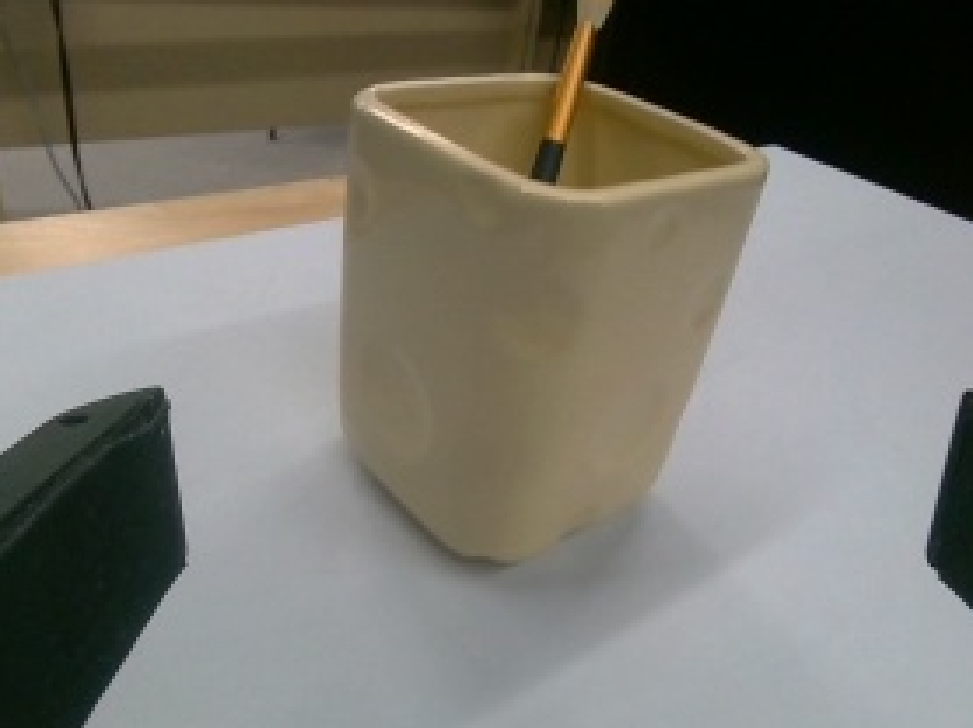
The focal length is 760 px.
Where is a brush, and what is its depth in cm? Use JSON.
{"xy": [568, 85], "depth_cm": 21.8}
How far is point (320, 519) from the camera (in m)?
0.224
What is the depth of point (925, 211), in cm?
51.8
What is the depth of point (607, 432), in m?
0.194
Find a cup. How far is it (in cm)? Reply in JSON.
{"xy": [530, 320], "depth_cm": 16.2}
